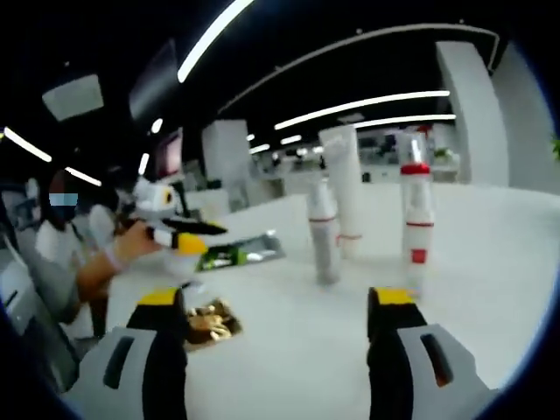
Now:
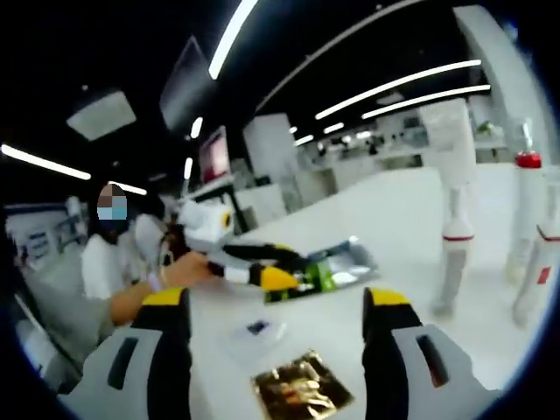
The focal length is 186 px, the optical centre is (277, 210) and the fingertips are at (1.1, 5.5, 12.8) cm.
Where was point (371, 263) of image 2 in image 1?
[278, 249]
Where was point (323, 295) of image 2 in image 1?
[237, 267]
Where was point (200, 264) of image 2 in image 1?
[142, 231]
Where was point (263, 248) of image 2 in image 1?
[197, 224]
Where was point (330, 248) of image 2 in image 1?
[251, 238]
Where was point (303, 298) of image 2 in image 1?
[222, 269]
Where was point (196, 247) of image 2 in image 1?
[140, 215]
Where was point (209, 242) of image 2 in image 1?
[150, 211]
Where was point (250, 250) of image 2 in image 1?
[185, 225]
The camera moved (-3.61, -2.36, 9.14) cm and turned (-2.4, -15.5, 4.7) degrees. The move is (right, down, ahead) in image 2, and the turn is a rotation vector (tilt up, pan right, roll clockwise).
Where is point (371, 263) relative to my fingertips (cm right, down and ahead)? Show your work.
Same point in image 1: (278, 249)
Lens distortion: too large to triangulate
Depth ≈ 23.6 cm
Right of the camera ≈ 13.5 cm
Down from the camera ≈ 7.7 cm
From the fingertips = (right, down, depth) - fingertips = (13.5, 7.7, 23.6) - (1.1, 5.5, 12.8) = (12.4, 2.2, 10.8) cm
Would the fingertips close on that exact spot? no
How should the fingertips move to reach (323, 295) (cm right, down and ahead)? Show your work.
Same point in image 1: (237, 267)
Lens distortion: too large to triangulate
Depth ≈ 21.2 cm
Right of the camera ≈ 5.7 cm
Down from the camera ≈ 10.7 cm
From the fingertips = (right, down, depth) - fingertips = (5.7, 10.7, 21.2) - (1.1, 5.5, 12.8) = (4.6, 5.2, 8.4) cm
Would the fingertips close on that exact spot? no
